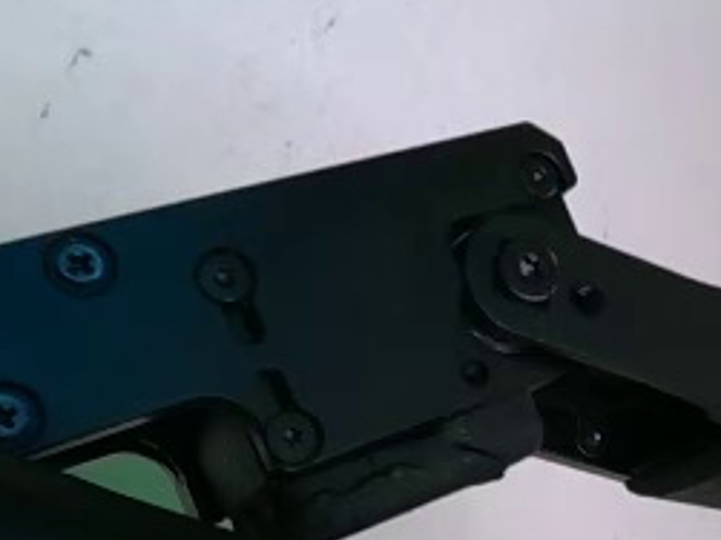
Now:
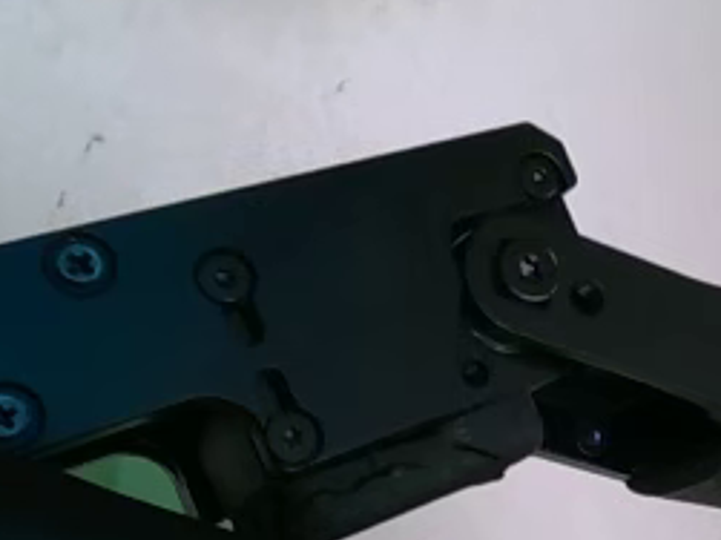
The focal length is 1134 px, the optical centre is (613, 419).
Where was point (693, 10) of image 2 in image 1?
out of view
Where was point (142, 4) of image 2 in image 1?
out of view
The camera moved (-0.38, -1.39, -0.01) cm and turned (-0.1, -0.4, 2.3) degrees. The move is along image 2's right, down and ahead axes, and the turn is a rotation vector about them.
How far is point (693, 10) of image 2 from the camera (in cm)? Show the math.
Match in image 1: out of view, so can't triangulate
Estimated depth ≈ 51.4 cm
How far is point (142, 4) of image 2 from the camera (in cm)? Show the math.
Match in image 1: out of view, so can't triangulate
Estimated depth ≈ 24.5 cm
